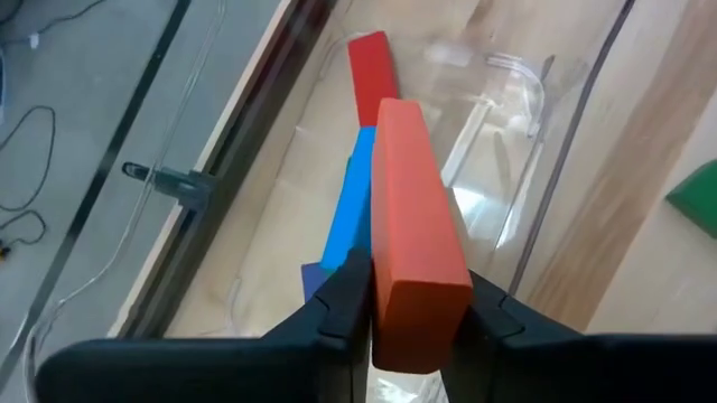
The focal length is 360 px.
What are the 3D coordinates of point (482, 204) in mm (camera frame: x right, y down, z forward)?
(67, 0, 201)

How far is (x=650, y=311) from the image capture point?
16.9 centimetres

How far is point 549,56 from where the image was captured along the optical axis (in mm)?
201

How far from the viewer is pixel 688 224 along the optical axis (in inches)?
6.68

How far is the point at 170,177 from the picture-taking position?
252 mm

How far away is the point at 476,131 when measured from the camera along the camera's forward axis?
20.7 centimetres

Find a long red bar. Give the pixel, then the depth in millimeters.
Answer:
[413,224], 78 millimeters

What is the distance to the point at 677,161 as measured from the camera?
17.5cm

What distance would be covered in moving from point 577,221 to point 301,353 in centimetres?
19.0

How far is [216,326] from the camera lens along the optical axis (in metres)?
0.246

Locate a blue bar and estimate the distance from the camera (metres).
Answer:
(350, 213), 0.168 metres

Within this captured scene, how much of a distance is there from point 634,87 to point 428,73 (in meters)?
0.109

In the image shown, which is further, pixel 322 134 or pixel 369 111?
pixel 322 134

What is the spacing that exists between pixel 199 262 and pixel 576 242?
0.238 m

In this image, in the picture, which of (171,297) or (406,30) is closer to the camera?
(406,30)

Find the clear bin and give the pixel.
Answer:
(527,101)

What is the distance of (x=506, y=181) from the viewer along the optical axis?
0.199 meters

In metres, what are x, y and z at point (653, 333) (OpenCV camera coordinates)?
(0.137, 0.060, 0.168)

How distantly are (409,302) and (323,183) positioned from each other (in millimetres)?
174

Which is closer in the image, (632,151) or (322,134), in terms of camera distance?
(632,151)
